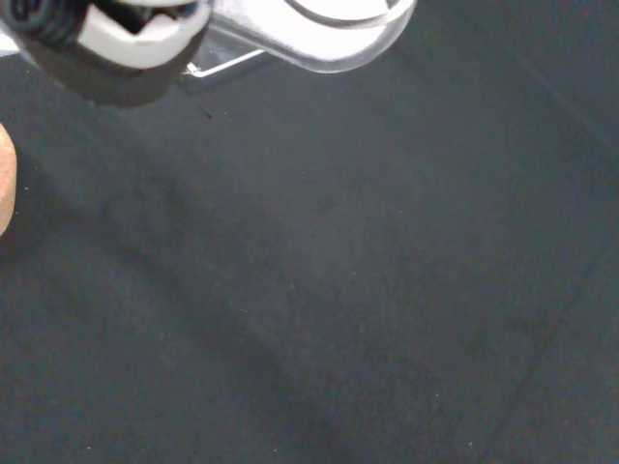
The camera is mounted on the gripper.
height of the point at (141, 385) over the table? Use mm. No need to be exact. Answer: Its height is 0mm.
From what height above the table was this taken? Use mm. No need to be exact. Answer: The camera is at 259mm.
